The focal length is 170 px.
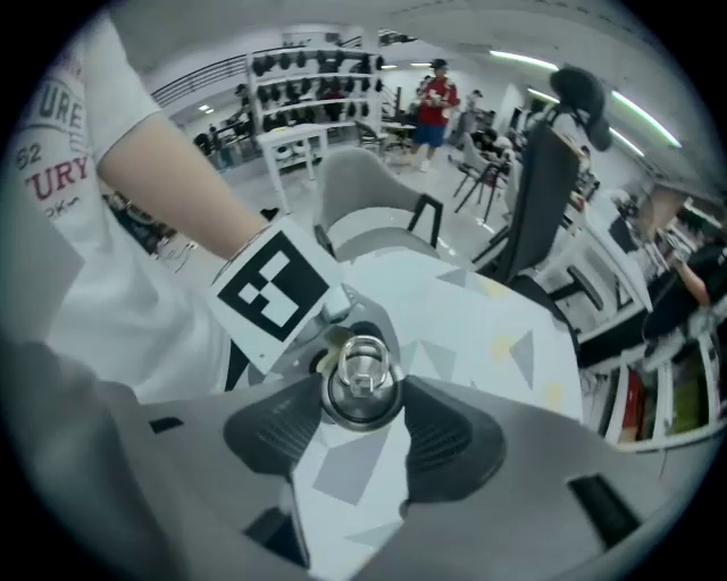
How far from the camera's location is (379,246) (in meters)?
0.723

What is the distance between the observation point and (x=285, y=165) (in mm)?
2066

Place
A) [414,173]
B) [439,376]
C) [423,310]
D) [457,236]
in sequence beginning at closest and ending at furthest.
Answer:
[439,376]
[423,310]
[457,236]
[414,173]

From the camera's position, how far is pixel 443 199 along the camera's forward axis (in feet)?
6.056

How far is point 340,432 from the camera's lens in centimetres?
17.6

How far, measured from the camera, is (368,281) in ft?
0.970

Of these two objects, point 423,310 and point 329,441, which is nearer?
point 329,441

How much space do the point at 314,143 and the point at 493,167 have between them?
2.978m

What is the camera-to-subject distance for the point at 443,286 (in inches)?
11.26

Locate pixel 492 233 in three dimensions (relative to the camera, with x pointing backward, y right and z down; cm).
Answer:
(-153.8, 135.0, -63.2)

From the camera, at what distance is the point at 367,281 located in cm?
29.6

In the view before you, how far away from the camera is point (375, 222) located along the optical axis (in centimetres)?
160.7

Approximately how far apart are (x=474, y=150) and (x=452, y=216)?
2.324 ft

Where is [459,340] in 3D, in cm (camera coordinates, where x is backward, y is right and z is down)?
(-23.5, 14.0, 7.5)

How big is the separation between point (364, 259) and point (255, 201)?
7.866 feet

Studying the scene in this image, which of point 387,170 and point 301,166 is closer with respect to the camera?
point 387,170

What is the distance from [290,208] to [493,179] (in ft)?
6.850
